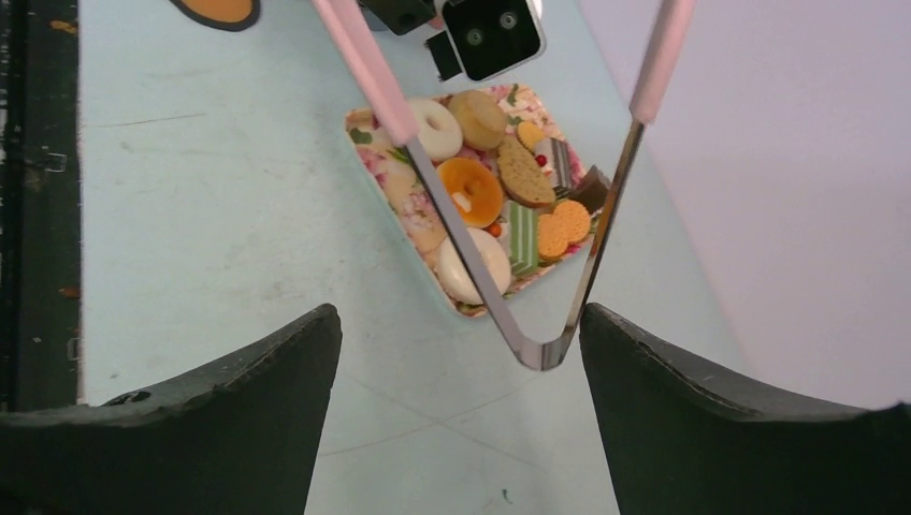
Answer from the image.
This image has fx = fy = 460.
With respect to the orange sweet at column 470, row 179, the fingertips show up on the left side of the frame.
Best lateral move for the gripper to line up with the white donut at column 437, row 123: left.
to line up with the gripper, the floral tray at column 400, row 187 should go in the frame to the right.
